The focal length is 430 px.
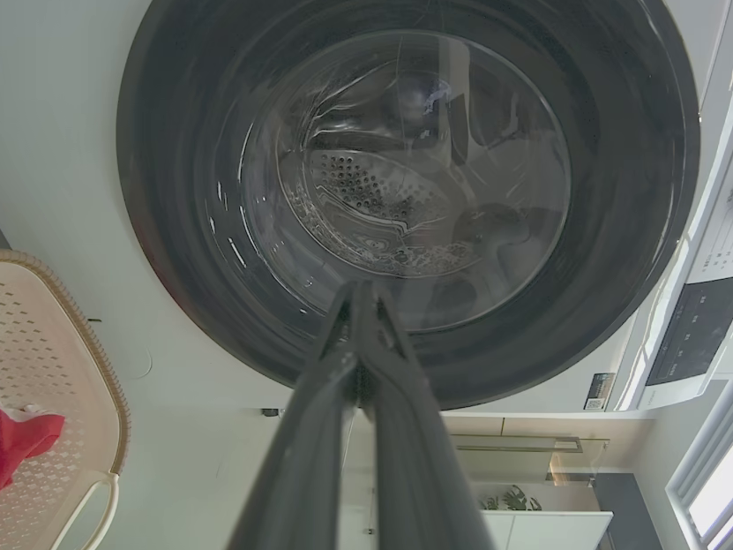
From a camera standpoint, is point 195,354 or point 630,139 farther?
point 195,354

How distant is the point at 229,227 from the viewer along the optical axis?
40.6cm

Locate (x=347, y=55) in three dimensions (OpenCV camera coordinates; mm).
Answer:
(-15, -169, 333)

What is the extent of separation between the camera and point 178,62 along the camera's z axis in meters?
0.317

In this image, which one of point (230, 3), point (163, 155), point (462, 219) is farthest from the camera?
point (462, 219)

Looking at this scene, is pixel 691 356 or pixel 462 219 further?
pixel 691 356

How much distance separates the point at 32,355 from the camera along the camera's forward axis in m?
0.420

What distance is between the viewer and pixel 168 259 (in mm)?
404

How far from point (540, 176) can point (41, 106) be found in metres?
0.434

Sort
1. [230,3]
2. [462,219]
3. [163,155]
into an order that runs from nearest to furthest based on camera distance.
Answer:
[230,3]
[163,155]
[462,219]

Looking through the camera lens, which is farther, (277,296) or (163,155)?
(277,296)

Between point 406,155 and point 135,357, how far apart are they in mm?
402

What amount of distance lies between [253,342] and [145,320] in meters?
0.135

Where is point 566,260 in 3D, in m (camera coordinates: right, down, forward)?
(0.178, -0.013, 0.388)

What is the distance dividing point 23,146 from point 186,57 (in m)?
0.203

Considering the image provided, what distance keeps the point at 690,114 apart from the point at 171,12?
36.9cm

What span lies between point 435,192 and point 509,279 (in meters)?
0.112

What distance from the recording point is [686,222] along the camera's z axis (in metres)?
0.334

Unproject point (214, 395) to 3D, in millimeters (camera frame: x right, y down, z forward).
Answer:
(-194, 155, 546)

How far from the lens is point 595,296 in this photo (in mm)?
392

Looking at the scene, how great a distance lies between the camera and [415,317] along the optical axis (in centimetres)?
48.9

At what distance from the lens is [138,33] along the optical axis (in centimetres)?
31.4

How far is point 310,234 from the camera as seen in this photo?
0.458 m
